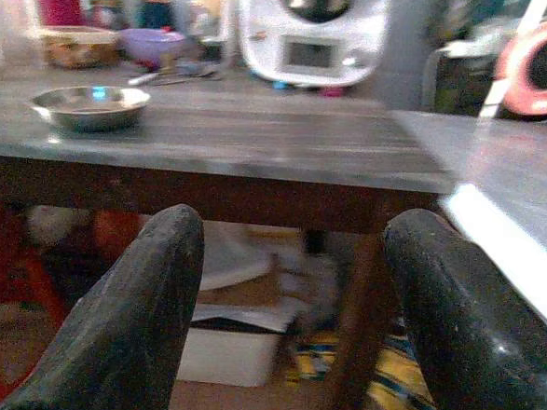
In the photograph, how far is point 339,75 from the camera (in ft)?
2.297

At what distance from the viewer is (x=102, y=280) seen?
2.65 inches

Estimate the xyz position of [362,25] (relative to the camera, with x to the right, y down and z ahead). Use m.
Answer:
(0.169, -0.339, 0.714)

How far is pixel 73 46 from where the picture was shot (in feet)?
2.304

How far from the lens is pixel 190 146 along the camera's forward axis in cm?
41.4

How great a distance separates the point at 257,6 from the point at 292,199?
0.496 m

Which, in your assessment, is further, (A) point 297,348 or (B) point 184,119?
(A) point 297,348

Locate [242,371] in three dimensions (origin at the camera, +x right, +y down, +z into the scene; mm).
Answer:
(-72, 388, 882)

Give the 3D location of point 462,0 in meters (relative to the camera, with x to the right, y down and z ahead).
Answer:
(0.381, -0.413, 0.767)

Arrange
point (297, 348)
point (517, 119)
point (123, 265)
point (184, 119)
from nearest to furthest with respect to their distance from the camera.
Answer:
point (123, 265), point (184, 119), point (517, 119), point (297, 348)

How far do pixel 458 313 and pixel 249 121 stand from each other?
0.470 m

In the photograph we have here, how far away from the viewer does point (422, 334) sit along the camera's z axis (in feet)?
0.261

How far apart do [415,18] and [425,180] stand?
0.636 m

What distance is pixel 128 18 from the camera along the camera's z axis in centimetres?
89.6

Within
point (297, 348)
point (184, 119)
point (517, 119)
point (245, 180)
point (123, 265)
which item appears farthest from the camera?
point (297, 348)

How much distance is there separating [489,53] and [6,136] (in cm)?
76.2

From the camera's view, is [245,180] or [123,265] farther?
[245,180]

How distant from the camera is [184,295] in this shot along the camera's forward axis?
82 millimetres

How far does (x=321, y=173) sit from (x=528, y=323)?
1.091 feet

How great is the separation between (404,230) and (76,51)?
79.5cm

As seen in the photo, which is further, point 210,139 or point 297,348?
point 297,348

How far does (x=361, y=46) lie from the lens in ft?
2.322

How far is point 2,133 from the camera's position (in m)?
0.400
